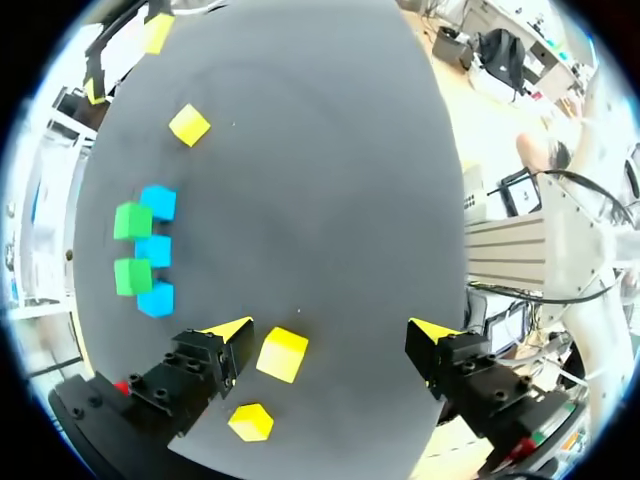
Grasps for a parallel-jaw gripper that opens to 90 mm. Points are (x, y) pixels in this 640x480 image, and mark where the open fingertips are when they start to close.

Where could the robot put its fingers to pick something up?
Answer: [[257, 336], [315, 360]]

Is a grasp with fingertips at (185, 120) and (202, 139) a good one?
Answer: Yes

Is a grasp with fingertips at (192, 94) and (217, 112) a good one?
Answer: No

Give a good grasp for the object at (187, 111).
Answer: [[176, 162], [211, 100]]

